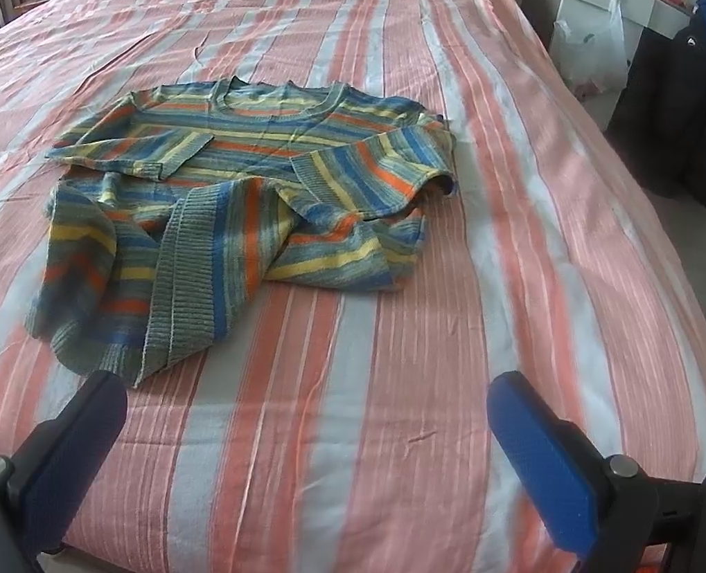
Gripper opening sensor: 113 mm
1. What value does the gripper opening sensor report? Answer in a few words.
113 mm
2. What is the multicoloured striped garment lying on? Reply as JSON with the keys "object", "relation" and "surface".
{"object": "striped garment", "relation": "on", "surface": "bed"}
3. Report the depth value at the bed at (368, 398). Answer in a sentence.
Seen from the camera, the bed at (368, 398) lies at a depth of 26.5 cm.
4. Please tell me whether the point at (174, 338) or the point at (528, 556) is farther from the camera. Answer in a sentence.
Comparing how far the point at (174, 338) and the point at (528, 556) are from the camera, the farther is the point at (174, 338).
5. How far does the point at (375, 85) lie from the point of view of this shot? Answer in a sentence.
Relative to the camera, the point at (375, 85) sits at a depth of 55.7 cm.
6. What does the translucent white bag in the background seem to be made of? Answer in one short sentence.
It seems to be made of thin plastic.
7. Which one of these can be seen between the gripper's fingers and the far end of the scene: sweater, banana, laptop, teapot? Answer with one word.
Sweater
